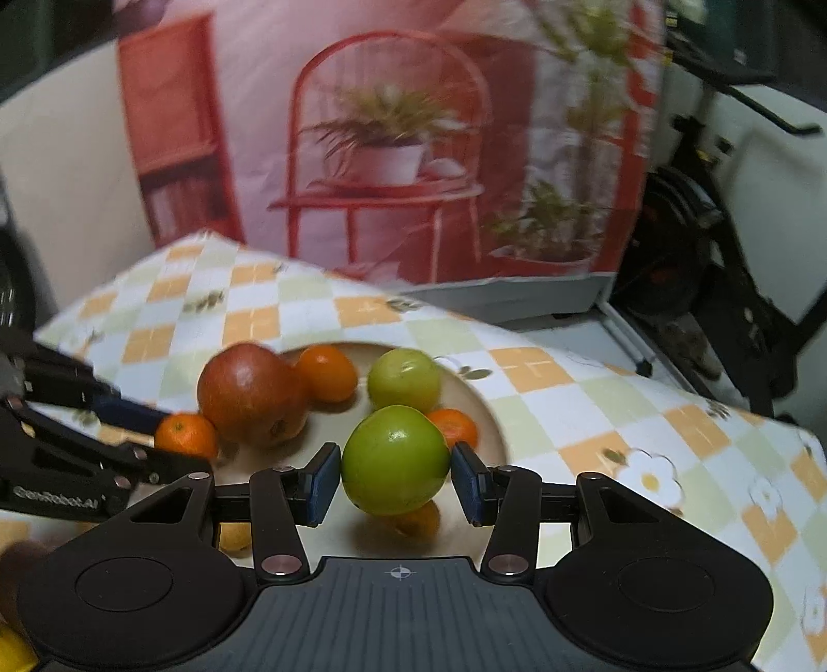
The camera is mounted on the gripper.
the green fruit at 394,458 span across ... 4.4 cm
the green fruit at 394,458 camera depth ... 13.6 cm
